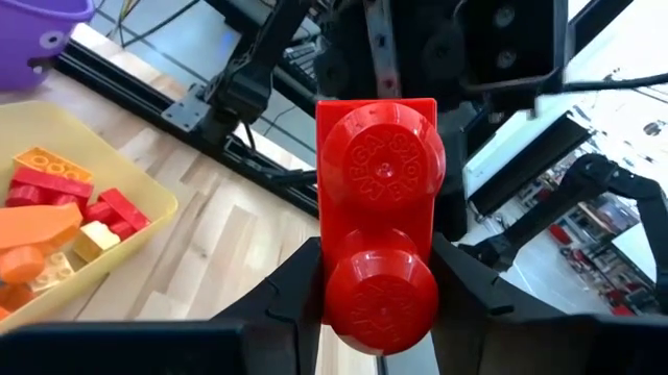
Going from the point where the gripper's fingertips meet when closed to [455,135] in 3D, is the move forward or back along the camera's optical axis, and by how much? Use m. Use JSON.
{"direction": "forward", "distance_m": 0.041}

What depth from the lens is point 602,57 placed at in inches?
137.59

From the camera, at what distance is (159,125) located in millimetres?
551

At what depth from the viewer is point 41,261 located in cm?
26.6

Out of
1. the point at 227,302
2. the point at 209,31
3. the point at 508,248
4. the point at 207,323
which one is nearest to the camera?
the point at 207,323

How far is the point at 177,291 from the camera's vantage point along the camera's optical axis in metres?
0.377

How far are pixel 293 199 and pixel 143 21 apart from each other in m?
2.558

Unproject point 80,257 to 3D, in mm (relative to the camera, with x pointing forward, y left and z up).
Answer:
(334, 255, -67)

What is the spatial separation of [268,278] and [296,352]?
17mm

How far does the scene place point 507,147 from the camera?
3.766m

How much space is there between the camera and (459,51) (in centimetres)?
15.6

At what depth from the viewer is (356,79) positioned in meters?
0.167

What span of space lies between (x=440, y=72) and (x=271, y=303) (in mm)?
137

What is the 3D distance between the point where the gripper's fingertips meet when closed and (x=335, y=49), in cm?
10.6

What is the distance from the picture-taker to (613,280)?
4.643 metres

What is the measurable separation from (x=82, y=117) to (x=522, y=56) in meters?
0.542

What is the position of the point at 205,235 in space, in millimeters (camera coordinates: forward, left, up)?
(457, 179, -62)

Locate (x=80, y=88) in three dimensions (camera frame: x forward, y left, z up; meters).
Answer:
(0.503, 0.385, 0.155)

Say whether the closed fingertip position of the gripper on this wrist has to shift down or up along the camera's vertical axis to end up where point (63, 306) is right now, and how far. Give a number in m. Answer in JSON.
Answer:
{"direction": "down", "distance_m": 0.085}

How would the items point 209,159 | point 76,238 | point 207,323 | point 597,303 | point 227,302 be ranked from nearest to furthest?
point 207,323 → point 76,238 → point 227,302 → point 209,159 → point 597,303

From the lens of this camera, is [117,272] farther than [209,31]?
No

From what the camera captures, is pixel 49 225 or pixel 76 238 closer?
pixel 49 225

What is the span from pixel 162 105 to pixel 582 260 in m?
5.916

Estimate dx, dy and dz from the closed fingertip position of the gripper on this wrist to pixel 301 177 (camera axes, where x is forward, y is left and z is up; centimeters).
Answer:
(51.0, 7.6, 4.3)

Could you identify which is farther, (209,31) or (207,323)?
(209,31)

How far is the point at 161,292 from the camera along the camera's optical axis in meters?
0.364

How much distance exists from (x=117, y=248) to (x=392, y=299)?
1.025ft
